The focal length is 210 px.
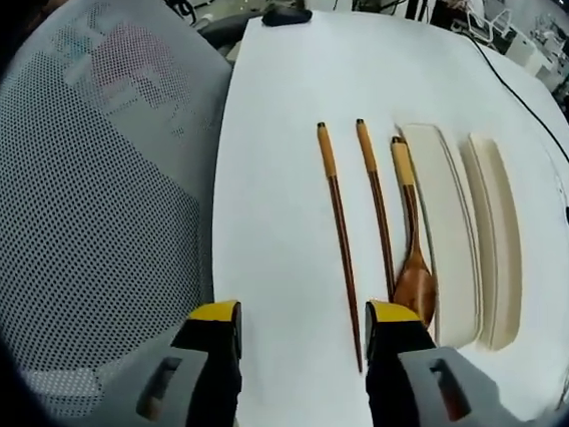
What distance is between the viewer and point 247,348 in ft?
0.489

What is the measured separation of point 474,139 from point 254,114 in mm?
253

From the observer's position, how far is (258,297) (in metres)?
0.161

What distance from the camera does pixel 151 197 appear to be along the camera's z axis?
16.0 centimetres

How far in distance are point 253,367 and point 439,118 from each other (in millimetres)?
330

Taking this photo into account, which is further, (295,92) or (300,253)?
(295,92)

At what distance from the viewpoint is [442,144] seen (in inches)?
7.01

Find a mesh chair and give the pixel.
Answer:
(97, 204)

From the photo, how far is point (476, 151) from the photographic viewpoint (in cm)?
15.3

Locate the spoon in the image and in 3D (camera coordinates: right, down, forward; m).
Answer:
[413, 266], at (0.103, 0.043, 0.145)

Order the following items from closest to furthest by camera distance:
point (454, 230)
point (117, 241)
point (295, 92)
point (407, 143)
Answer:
point (117, 241) → point (454, 230) → point (407, 143) → point (295, 92)

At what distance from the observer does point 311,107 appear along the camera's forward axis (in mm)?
211

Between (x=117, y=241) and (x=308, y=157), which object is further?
(x=308, y=157)

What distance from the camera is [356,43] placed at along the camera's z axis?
25.0 centimetres

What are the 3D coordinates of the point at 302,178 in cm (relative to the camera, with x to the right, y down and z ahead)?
(1.5, -3.1, 18.7)

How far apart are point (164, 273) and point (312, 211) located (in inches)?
5.48

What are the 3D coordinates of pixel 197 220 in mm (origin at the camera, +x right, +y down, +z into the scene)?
(-88, 7, 203)

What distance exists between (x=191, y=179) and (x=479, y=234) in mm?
302

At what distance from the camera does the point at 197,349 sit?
6.6 centimetres
